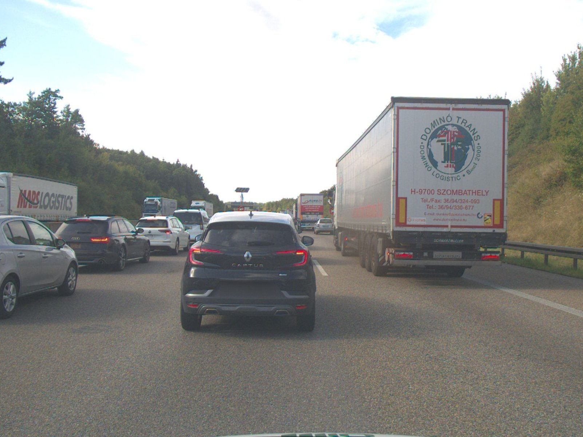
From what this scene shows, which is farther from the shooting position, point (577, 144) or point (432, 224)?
point (577, 144)

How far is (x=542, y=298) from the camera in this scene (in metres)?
11.4

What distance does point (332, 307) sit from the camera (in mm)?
10018

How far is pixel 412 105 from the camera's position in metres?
12.6

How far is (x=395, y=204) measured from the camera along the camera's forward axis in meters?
12.7

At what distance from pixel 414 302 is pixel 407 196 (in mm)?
2801

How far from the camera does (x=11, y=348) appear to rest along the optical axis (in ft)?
22.1

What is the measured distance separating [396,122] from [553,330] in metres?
5.84

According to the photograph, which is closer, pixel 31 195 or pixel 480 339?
pixel 480 339

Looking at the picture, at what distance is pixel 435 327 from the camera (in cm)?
831

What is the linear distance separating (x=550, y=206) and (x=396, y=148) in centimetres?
2295

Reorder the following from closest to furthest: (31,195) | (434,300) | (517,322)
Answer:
(517,322)
(434,300)
(31,195)

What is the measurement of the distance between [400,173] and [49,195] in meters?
40.9

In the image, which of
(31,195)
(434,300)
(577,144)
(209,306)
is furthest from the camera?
(31,195)

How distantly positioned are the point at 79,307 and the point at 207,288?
3430 millimetres

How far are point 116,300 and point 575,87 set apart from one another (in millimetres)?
43546

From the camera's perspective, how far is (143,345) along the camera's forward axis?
697 centimetres

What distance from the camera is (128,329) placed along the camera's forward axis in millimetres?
7888

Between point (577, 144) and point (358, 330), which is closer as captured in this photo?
point (358, 330)

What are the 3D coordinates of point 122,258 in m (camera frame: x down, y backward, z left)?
(1.02, -15.96, 4.56)

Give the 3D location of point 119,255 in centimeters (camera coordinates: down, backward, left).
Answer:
(94, -1567, 457)

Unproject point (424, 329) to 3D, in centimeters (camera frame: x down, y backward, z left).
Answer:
(147, -816, -185)

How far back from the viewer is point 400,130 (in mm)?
12692
